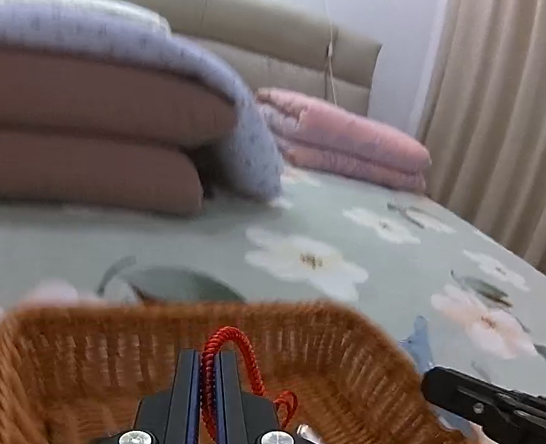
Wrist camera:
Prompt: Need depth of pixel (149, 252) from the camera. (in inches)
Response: 18.8 inches.

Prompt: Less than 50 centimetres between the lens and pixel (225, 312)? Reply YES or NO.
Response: YES.

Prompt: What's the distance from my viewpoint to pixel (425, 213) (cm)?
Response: 124.2 centimetres.

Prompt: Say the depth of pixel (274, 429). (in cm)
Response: 8.1 centimetres.

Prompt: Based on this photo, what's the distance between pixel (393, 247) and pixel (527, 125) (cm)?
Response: 138.4 centimetres.

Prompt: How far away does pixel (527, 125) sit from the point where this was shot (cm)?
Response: 161.8 centimetres.

